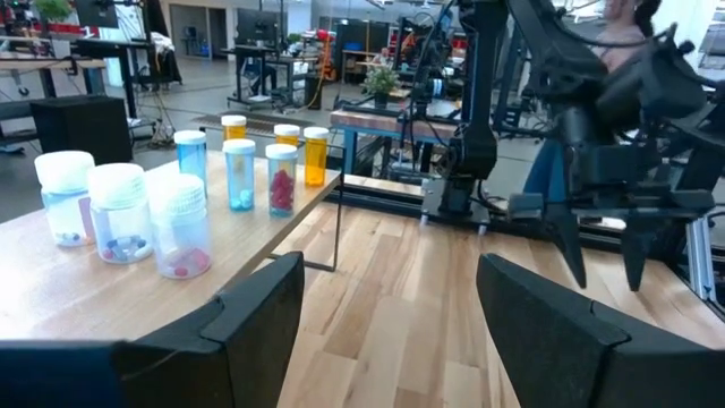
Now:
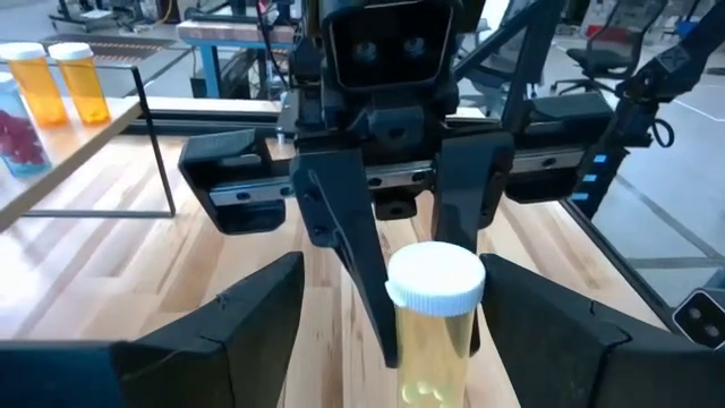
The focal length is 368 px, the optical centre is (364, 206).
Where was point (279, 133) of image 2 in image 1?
[423, 214]
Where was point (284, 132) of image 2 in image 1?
[429, 214]
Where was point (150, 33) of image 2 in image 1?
[295, 115]
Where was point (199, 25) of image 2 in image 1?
[348, 114]
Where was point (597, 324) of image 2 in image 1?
on the gripper
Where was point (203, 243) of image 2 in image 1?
[359, 299]
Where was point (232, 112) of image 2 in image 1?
[384, 191]
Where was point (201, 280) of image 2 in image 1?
[358, 332]
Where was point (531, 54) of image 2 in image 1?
[698, 175]
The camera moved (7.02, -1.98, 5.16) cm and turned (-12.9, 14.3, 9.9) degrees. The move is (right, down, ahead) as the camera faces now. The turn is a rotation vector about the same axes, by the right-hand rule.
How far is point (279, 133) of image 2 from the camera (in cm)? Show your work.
In image 1: (423, 214)
Lens distortion: small
Corrected for the turn = (423, 214) rotated by (12.9, -14.3, -9.9) degrees = (324, 128)
Shift in x = 324 - 279 = 45 px
Pixels from centre = 324 - 364 = -40 px
Depth = (focal length × move right - pixels from centre × move ahead) / shift = (368 × 7.02 - (-40) × 5.16) / 45 = (2583.36 - (-206.4)) / 45 = 2789.76 / 45 = 62.0 cm
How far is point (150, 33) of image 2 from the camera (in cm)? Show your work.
In image 1: (295, 115)
Lens distortion: small
Corrected for the turn = (295, 115) rotated by (12.9, -14.3, -9.9) degrees = (156, 32)
Shift in x = 156 - 150 = 6 px, too small to triangulate
Estimated depth ≈ 441.9 cm
